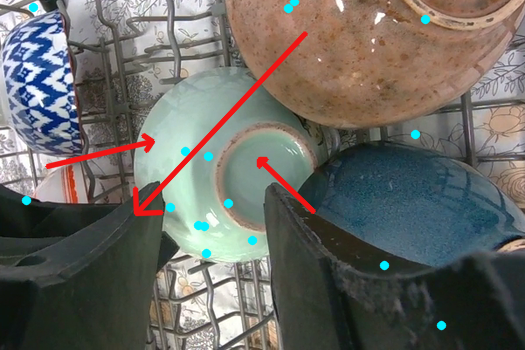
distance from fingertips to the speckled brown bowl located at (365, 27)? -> Measured from the fingertips, the speckled brown bowl located at (365, 27) is 3.2 inches away.
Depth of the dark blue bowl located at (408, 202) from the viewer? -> The dark blue bowl located at (408, 202) lies at roughly 5.6 inches from the camera.
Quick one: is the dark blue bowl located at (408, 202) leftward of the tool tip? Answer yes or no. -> no
